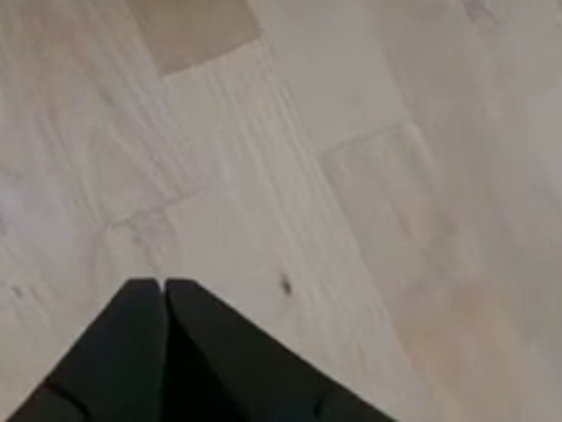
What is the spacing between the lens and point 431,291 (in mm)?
362

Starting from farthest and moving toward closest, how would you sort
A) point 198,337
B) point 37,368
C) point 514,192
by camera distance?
point 514,192, point 37,368, point 198,337

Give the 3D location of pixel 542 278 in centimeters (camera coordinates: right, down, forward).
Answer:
(10.5, 2.7, 38.5)

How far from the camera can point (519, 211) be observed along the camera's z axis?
0.386 metres

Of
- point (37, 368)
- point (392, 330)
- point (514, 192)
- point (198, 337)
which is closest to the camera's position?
point (198, 337)

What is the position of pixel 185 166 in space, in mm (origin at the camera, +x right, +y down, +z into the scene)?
(-38, -17, 327)

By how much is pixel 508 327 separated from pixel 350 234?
77mm

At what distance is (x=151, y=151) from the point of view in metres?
0.322

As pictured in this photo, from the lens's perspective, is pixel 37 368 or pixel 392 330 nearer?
pixel 37 368

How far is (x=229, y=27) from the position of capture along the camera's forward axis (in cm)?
34.5

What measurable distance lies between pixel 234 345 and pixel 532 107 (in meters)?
0.338

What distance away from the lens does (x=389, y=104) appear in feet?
1.213

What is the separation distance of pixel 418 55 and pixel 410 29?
0.039 feet

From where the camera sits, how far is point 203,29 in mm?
340

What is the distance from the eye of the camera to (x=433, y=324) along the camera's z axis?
1.180 ft

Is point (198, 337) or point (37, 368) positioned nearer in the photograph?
point (198, 337)

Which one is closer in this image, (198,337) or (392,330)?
(198,337)

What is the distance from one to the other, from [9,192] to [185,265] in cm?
7.2

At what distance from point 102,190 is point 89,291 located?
0.038m

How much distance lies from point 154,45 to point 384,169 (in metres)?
0.108

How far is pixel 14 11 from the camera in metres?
0.308

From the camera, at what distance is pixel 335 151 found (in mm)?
356

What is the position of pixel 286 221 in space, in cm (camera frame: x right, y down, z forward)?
(0.0, 0.4, 34.1)
